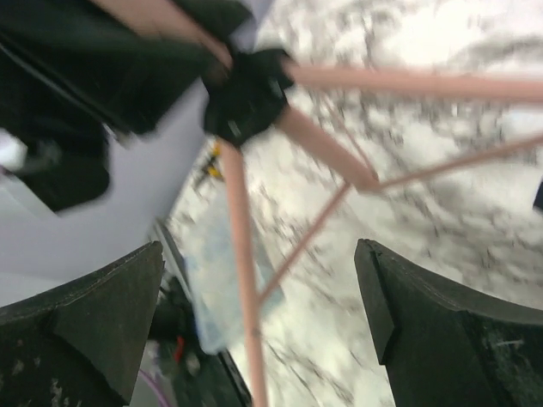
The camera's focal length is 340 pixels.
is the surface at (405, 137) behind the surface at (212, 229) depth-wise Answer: no
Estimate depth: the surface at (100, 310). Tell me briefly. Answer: Approximately 0.095m.
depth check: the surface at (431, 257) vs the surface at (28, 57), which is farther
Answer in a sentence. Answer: That would be the surface at (431, 257).
